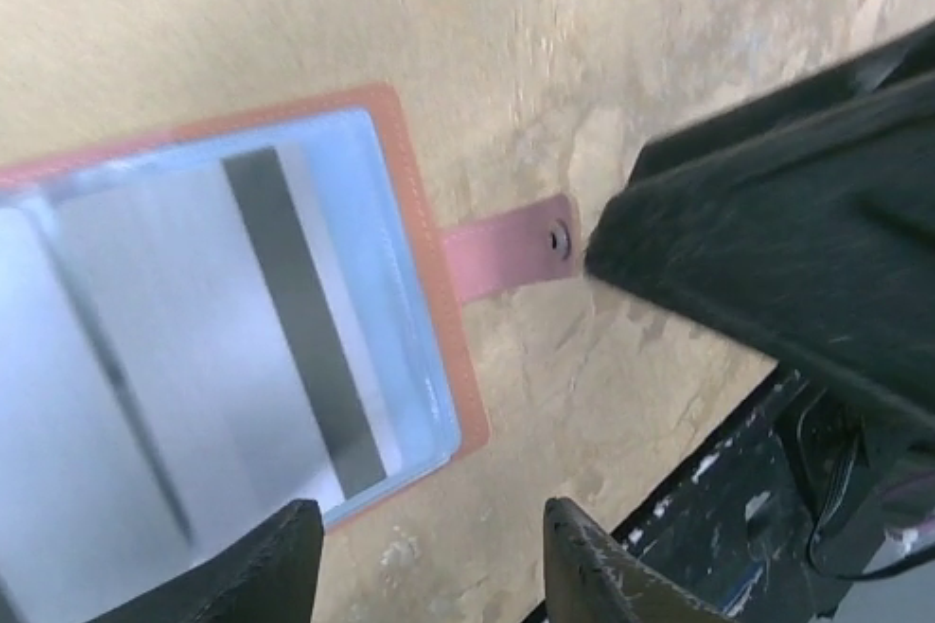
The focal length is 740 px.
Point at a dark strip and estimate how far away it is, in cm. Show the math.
Location: (258, 180)
Opposite edges: (248, 154), (363, 489)
Size in the image = √((363 − 248)² + (489 − 154)²) = 354 px
Real size ≈ 8.9 cm
Depth = focal length × real size ÷ size in the image = 740 × 8.9 ÷ 354 = 18.6 cm
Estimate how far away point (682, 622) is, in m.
0.08
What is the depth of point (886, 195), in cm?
9.1
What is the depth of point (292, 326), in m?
0.18
